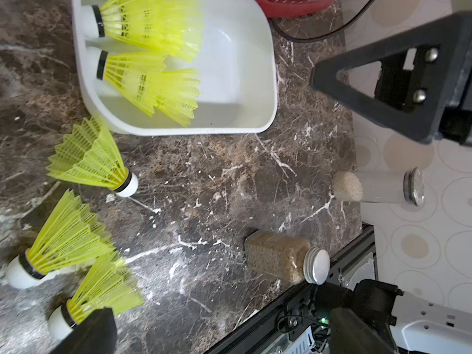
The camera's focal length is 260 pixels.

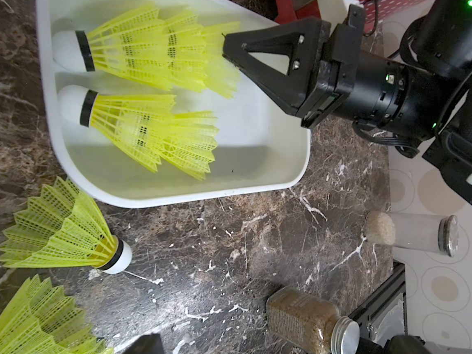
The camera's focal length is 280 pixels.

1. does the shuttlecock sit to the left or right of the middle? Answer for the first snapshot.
left
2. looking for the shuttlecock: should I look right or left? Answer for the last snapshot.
left
